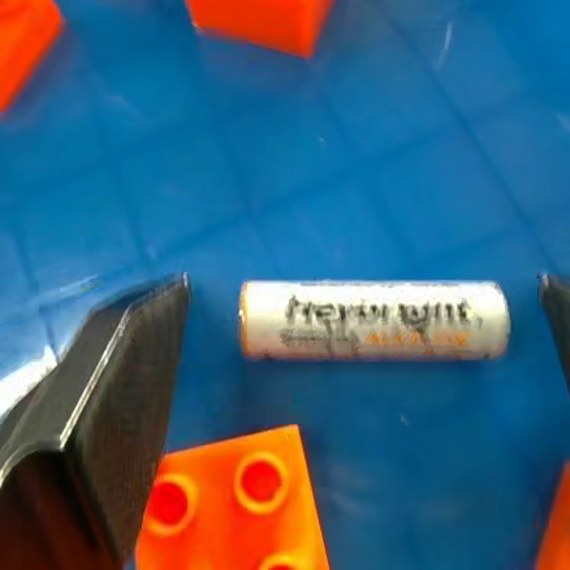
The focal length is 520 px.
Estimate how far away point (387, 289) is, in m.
0.098
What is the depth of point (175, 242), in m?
0.113
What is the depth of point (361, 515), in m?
0.094
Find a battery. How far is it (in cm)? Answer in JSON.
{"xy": [290, 319], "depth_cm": 9.6}
